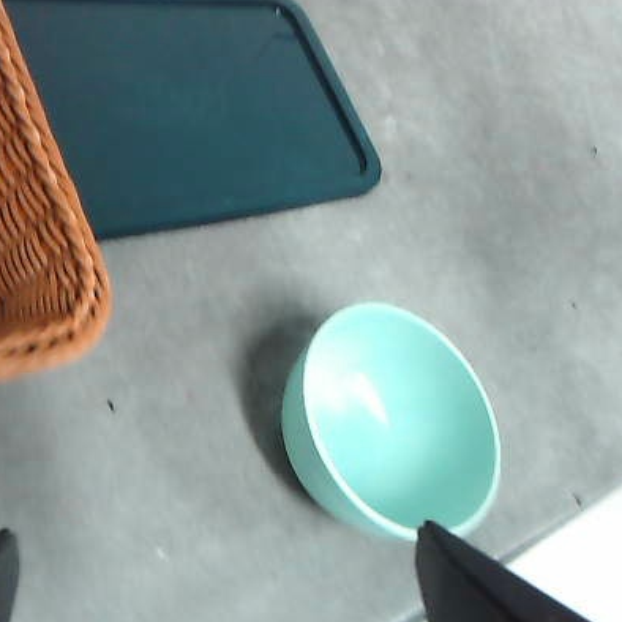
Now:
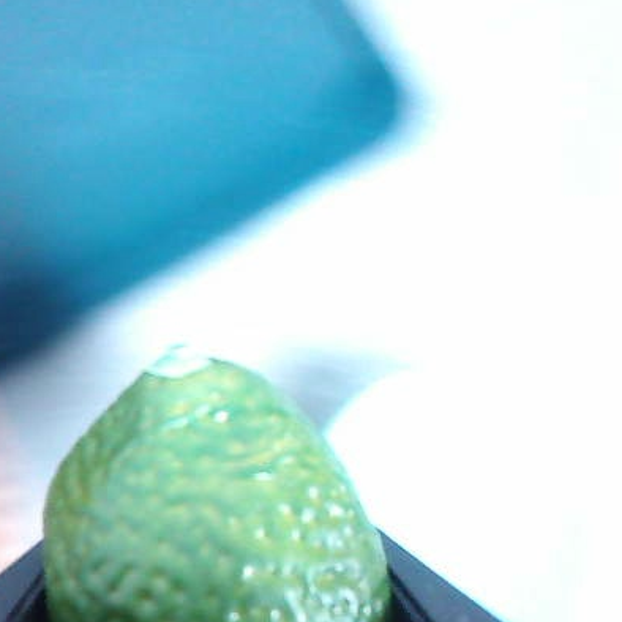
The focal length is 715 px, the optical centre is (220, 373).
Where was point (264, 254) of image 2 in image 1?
[255, 226]
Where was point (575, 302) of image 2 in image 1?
[467, 324]
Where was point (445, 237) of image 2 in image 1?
[380, 255]
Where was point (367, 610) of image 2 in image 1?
moved
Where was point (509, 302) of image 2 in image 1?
[421, 310]
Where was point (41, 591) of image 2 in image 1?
on the gripper
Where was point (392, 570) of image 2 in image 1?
on the gripper
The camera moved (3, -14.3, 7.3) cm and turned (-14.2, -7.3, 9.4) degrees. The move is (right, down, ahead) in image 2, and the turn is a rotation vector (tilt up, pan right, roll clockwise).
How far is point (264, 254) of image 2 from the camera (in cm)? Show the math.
In image 1: (255, 226)
Lens distortion: small
With the camera's turn undone = (255, 226) rotated by (14.2, 7.3, -9.4) degrees = (312, 12)
Parallax in y = 12 - 254 = -242 px
Pixels from centre = 12 - 373 = -361 px
Depth = (focal length × move down - pixels from centre × move ahead) / parallax = (715 × (-14.3) - (-361) × 7.3) / (-242) = (-10224.5 - (-2635.3)) / (-242) = -7589.2 / (-242) = 31.4 cm
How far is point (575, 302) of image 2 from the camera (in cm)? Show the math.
In image 1: (467, 324)
Lens distortion: small
With the camera's turn undone = (467, 324) rotated by (14.2, 7.3, -9.4) degrees = (564, 78)
Parallax in y = 78 - 302 = -224 px
Pixels from centre = 78 - 373 = -295 px
Depth = (focal length × move down - pixels from centre × move ahead) / parallax = (715 × (-14.3) - (-295) × 7.3) / (-224) = (-10224.5 - (-2153.5)) / (-224) = -8071 / (-224) = 36.0 cm
